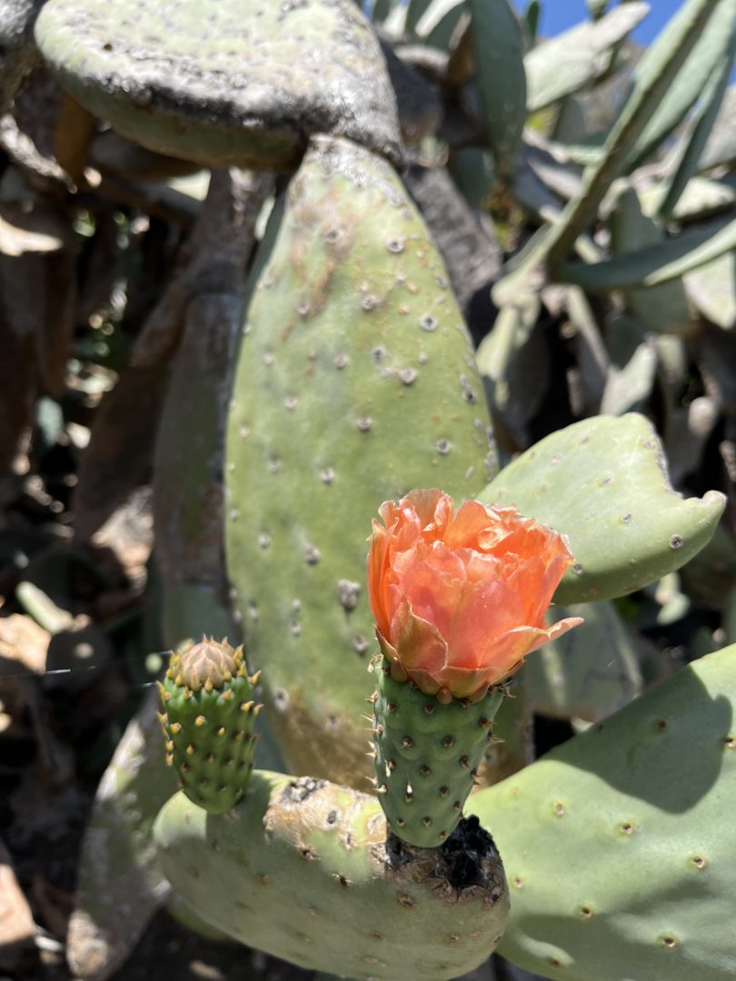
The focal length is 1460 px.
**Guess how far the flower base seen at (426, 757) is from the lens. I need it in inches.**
15.9 in

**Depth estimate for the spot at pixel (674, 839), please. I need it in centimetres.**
48.1 cm

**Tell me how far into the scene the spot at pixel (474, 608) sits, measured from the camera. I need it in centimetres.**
36.9 cm

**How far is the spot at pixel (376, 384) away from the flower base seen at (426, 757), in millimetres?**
204 mm

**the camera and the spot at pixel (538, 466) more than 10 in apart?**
yes

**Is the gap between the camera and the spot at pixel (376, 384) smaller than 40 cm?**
no

